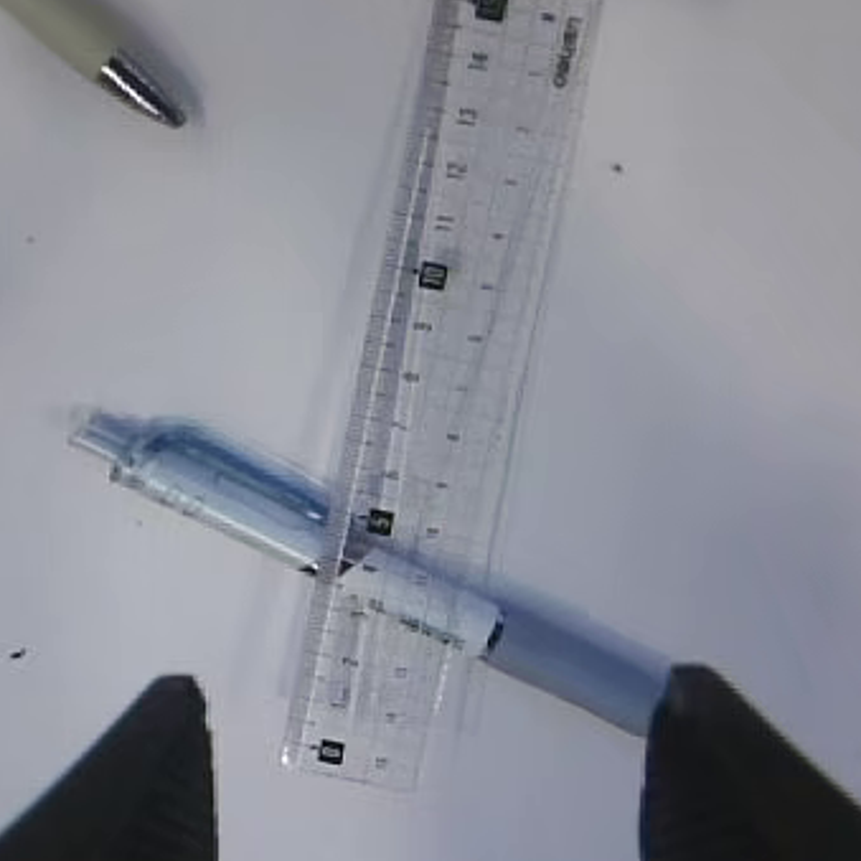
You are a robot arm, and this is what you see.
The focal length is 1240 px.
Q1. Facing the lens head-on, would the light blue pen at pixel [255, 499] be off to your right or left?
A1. Right.

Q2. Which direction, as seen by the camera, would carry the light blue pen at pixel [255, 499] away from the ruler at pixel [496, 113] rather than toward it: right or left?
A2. Left.

